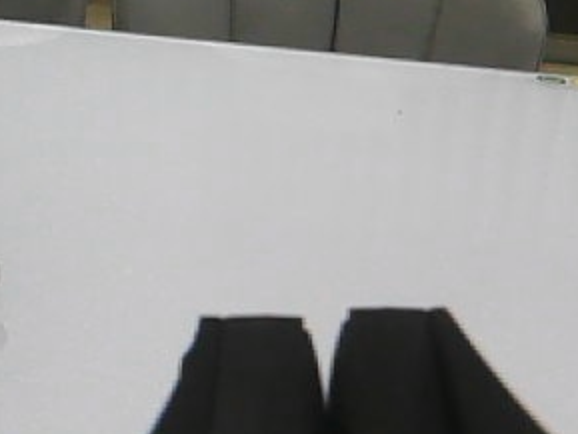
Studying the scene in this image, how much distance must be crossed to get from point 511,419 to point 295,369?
2.6cm

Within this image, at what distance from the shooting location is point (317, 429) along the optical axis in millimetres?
101

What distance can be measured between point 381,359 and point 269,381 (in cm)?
1.4

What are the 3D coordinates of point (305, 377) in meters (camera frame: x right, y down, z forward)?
(0.002, 0.017, 0.110)

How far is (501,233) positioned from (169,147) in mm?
229

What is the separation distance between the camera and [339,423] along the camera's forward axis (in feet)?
0.338

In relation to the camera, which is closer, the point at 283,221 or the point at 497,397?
the point at 497,397

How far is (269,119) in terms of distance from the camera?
724 mm

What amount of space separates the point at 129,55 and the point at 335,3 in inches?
15.32

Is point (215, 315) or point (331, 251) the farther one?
point (331, 251)

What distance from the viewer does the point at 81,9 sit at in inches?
42.19

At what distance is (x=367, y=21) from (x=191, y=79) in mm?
401

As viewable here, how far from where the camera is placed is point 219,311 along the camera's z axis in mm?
493

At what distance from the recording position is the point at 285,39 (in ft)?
3.781

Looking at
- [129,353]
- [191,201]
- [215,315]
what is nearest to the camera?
[129,353]

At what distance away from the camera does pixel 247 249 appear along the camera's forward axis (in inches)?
21.62

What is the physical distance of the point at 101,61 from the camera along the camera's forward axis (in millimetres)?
816

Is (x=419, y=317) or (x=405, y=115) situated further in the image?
(x=405, y=115)

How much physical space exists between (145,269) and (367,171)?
19.2 cm

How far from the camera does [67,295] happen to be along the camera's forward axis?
0.497m

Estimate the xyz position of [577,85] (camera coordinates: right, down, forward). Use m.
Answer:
(0.248, -0.113, 0.839)

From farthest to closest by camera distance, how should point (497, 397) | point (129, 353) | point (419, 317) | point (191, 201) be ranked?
point (191, 201)
point (129, 353)
point (419, 317)
point (497, 397)

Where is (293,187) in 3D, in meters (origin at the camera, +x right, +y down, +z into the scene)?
(0.003, -0.019, 0.626)
